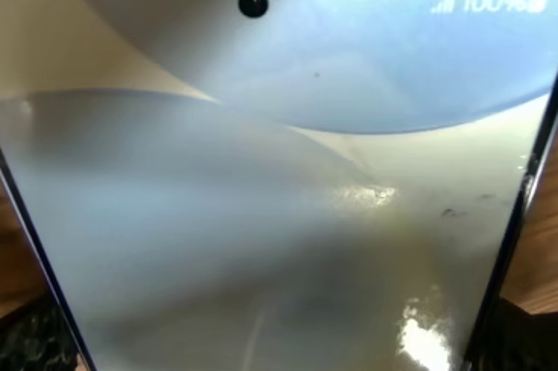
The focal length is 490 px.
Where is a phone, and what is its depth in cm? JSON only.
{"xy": [269, 114], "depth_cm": 6.8}
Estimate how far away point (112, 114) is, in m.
0.066
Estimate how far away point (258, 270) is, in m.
0.083
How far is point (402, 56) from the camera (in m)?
0.065
